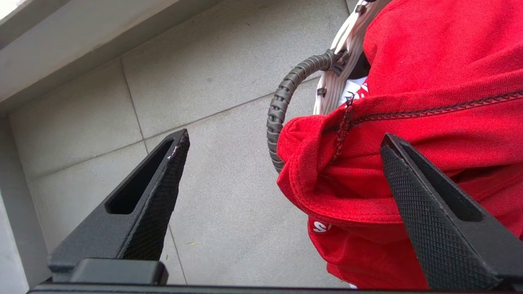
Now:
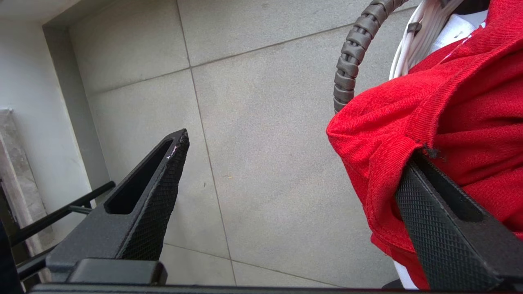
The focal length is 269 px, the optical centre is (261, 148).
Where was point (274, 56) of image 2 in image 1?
[223, 122]
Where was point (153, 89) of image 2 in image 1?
[105, 164]
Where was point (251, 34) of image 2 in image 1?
[199, 104]
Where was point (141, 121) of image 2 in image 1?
[93, 200]
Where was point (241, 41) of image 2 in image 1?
[191, 111]
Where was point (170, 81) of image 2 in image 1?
[123, 154]
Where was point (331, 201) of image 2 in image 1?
[296, 249]
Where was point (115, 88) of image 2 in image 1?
[63, 169]
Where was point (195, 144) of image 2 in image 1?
hidden
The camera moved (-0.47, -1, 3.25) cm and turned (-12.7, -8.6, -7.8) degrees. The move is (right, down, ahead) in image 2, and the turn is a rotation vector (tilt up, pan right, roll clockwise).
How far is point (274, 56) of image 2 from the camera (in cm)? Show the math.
Same point in image 1: (223, 122)
Lens distortion: small
Without the rotation = (223, 122) rotated by (12.7, 8.6, 7.8) degrees = (271, 58)
Parallax in x = 271 - 274 = -3 px, too small to triangulate
Depth ~ 59.8 cm
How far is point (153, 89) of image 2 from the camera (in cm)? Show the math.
Same point in image 1: (105, 164)
Lens distortion: small
Without the rotation = (105, 164) rotated by (12.7, 8.6, 7.8) degrees = (156, 87)
Parallax in x = 156 - 153 = 3 px, too small to triangulate
Depth ~ 81.0 cm
